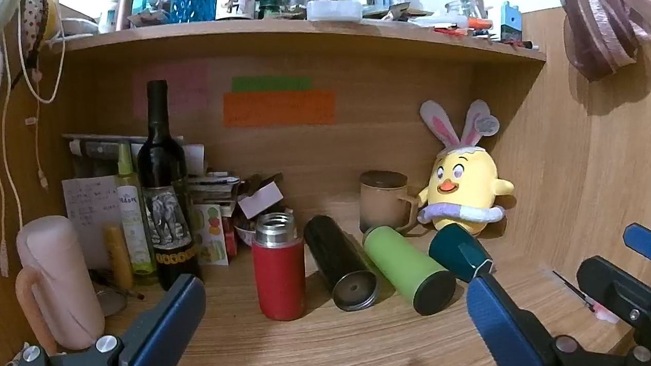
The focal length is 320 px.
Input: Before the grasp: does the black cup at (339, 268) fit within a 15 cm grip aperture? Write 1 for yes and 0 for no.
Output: 1
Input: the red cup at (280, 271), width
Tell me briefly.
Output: I'd estimate 6.0 cm.
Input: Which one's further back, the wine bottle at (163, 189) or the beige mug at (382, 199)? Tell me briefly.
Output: The beige mug sits farther back.
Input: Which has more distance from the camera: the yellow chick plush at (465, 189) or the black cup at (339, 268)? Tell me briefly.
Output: The yellow chick plush.
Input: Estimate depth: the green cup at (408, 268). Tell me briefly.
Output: Depth: 39.1 cm.
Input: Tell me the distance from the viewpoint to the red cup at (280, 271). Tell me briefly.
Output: Its depth is about 34.7 cm.
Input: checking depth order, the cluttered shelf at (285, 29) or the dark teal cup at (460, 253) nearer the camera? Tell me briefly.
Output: It's the cluttered shelf.
